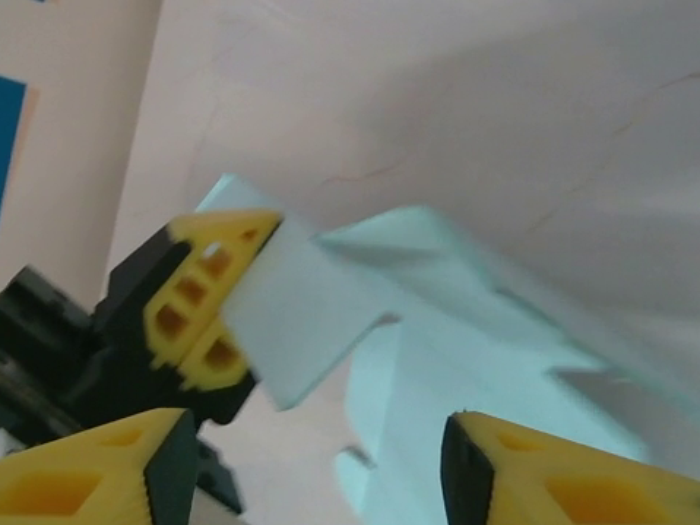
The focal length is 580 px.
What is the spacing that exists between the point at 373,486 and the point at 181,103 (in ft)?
1.574

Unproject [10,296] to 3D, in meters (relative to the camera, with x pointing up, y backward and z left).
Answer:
(-0.011, -0.180, 0.110)

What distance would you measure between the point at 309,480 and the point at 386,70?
0.308 meters

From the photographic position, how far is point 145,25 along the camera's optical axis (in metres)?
0.792

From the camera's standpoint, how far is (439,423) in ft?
1.163

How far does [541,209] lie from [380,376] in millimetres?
152

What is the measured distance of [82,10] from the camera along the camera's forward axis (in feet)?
2.405

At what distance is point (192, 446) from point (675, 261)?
25.6cm

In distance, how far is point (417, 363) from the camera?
1.220ft

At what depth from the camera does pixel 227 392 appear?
0.609 ft

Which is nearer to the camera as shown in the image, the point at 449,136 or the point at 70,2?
the point at 449,136

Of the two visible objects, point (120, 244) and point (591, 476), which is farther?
point (120, 244)

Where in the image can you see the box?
[461, 348]

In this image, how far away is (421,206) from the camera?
385 millimetres

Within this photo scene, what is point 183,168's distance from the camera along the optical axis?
63.0 centimetres

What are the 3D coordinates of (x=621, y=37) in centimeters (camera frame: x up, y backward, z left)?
(11.9, -30.5, -14.3)

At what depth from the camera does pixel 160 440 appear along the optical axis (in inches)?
3.01

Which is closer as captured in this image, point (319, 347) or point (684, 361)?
point (319, 347)
